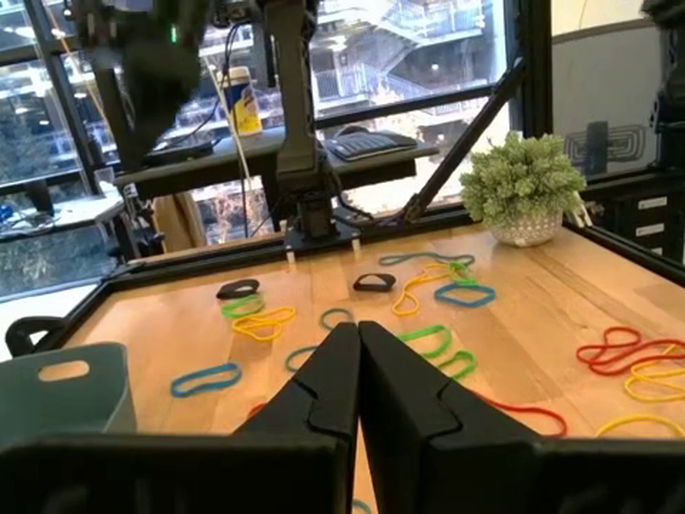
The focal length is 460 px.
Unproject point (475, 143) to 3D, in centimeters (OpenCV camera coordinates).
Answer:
(21.6, -18.5, 76.8)

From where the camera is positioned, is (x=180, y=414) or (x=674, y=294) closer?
(x=180, y=414)

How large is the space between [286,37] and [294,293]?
0.379m

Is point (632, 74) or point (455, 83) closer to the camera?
point (632, 74)

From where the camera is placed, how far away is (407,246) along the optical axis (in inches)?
28.61

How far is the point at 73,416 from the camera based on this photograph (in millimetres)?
402

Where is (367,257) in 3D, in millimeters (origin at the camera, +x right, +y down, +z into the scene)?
(36, 1, 711)

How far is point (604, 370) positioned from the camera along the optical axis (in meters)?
0.381

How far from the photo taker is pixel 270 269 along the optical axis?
28.96 inches

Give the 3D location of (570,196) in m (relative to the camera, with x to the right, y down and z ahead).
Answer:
(0.280, -0.075, 0.586)

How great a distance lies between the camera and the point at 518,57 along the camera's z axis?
692 mm

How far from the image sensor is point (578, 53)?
3.763ft

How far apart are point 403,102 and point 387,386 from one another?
9.298 feet

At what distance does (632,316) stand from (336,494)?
49.6 centimetres

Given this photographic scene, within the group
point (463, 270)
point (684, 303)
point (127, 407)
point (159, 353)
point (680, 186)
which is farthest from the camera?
point (680, 186)

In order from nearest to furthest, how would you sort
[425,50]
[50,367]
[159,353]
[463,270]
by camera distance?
[50,367] < [159,353] < [463,270] < [425,50]

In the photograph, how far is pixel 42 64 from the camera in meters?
2.637

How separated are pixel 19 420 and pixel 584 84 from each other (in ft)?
4.294

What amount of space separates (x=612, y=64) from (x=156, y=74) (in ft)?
3.757

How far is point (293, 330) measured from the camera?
53.1 centimetres

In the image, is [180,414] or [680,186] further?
[680,186]

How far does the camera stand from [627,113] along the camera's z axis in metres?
1.192

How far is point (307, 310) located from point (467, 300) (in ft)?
0.624
